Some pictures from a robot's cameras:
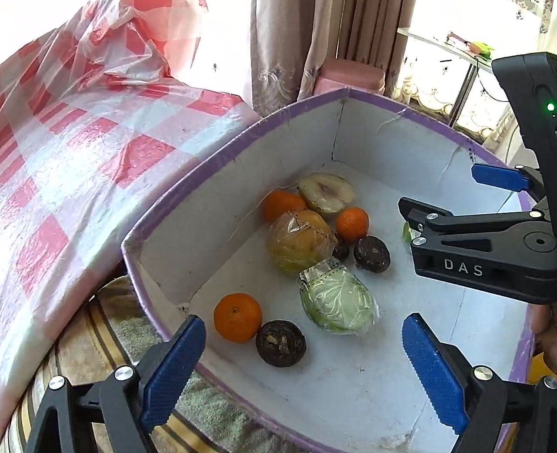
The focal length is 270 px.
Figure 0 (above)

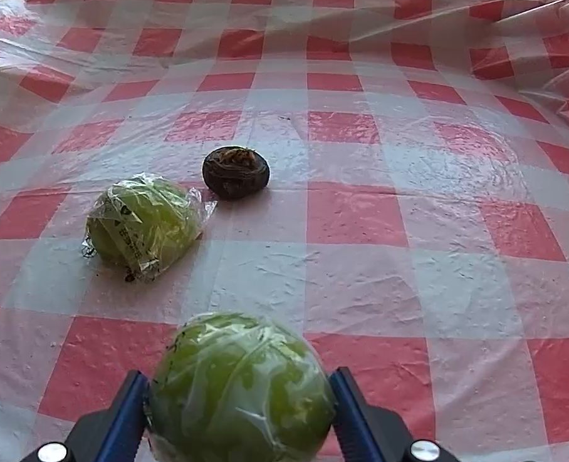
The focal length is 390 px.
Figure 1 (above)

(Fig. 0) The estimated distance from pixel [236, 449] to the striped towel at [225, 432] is 1.1 centimetres.
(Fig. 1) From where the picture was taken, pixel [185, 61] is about 46.0 centimetres away.
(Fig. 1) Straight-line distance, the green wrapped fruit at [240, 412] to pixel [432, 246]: 15.8 centimetres.
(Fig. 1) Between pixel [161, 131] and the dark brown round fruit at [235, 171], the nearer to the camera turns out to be the dark brown round fruit at [235, 171].
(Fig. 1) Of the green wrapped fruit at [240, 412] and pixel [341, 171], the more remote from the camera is pixel [341, 171].
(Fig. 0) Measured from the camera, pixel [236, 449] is 9.0 centimetres away.
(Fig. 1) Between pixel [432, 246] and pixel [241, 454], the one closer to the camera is pixel [241, 454].
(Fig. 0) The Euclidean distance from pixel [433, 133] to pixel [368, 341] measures 24.8 centimetres.
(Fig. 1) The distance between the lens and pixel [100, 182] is 26.1 centimetres.
